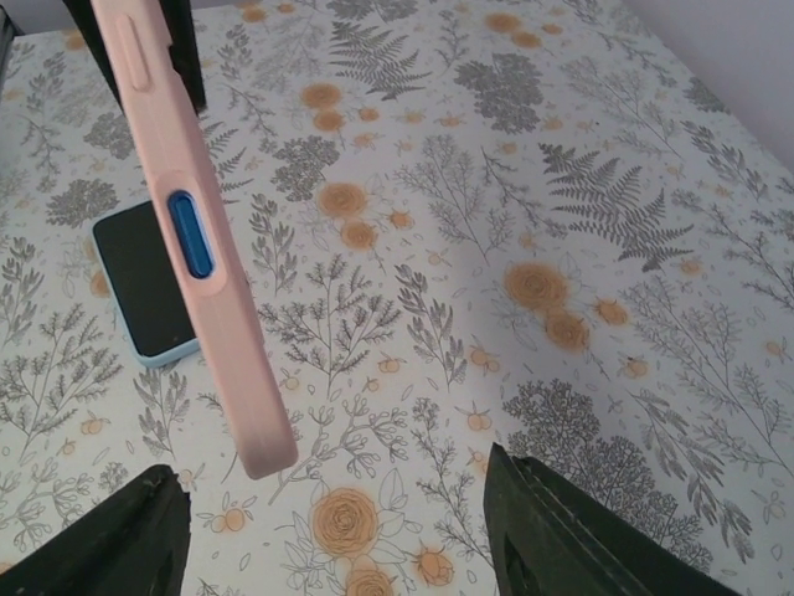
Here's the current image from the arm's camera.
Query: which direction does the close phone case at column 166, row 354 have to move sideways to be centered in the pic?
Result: right
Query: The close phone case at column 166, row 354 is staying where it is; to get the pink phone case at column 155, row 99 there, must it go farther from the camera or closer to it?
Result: farther
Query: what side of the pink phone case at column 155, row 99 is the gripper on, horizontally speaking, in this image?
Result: right
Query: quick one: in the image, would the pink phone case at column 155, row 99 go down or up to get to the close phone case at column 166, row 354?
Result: down
